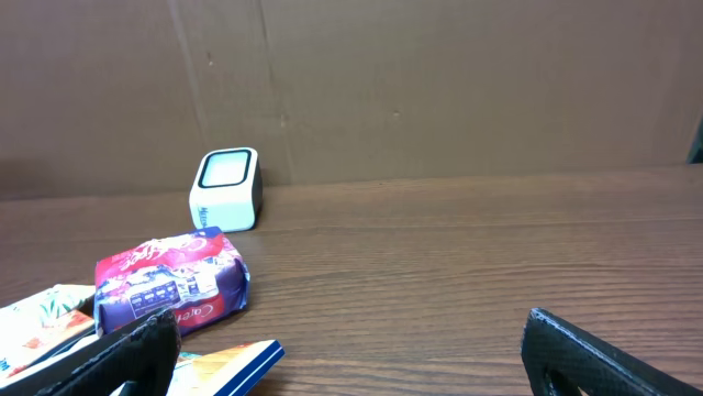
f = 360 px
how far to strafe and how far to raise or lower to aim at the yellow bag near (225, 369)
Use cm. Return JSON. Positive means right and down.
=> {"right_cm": -8.2, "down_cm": 13.0}
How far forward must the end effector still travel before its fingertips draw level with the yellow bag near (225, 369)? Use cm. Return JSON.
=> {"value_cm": 9.4}
